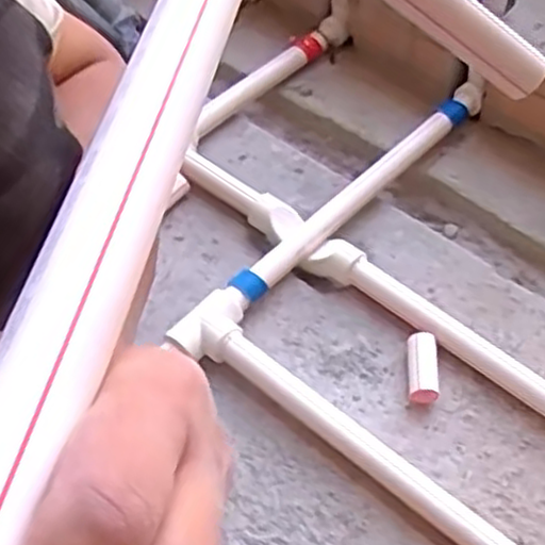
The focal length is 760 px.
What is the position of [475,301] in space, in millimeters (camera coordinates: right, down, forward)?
(189, 27, 690)

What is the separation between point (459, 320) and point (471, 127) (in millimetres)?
255

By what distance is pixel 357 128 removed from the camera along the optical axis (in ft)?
2.788

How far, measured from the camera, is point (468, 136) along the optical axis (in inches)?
32.05

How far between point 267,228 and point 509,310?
9.65 inches

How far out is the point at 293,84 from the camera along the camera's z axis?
0.891m

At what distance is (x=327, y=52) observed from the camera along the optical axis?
907mm

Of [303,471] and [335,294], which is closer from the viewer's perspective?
[303,471]

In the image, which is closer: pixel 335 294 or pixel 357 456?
pixel 357 456

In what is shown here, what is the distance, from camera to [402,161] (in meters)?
0.793

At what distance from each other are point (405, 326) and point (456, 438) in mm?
112

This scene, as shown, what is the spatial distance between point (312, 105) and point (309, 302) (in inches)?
11.07

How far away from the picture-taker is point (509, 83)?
0.362 m

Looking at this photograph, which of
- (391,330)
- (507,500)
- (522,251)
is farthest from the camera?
(522,251)

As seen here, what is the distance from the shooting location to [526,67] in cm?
34.9

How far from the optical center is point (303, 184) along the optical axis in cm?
80.0

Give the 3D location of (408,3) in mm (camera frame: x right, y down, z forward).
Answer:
(61, -121, 340)

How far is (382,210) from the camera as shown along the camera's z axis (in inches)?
30.21

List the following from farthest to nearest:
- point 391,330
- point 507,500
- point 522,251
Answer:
point 522,251 > point 391,330 > point 507,500

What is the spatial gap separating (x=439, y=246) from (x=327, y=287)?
11.9cm

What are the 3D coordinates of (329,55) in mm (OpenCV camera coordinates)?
(69, -259, 910)

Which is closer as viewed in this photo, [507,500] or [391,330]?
[507,500]
